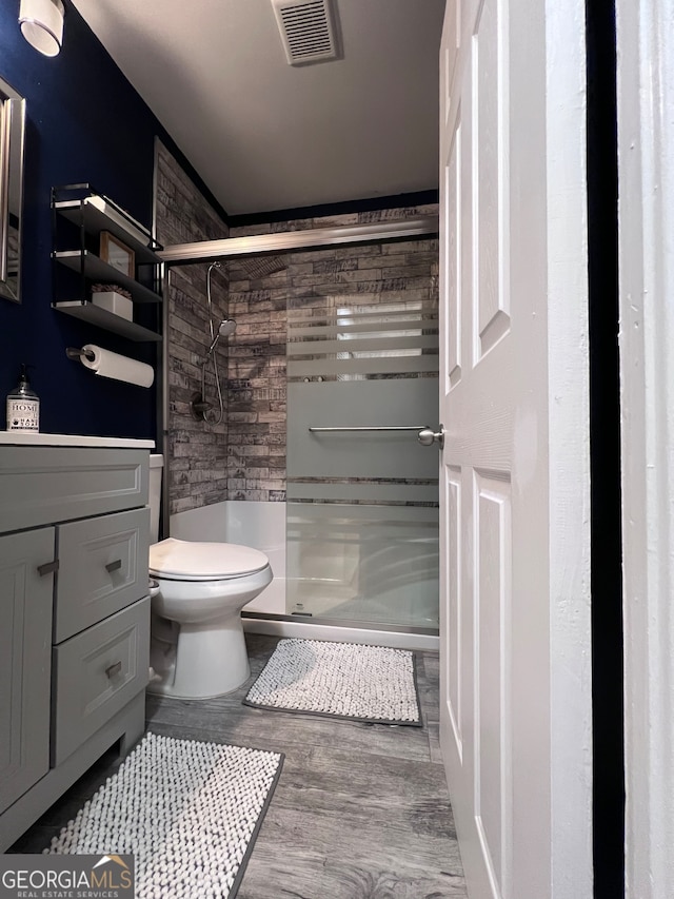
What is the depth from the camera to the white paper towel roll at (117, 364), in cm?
148.3
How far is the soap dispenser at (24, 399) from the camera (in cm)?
111.9
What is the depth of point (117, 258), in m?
1.508
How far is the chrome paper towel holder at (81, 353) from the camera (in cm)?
139.0
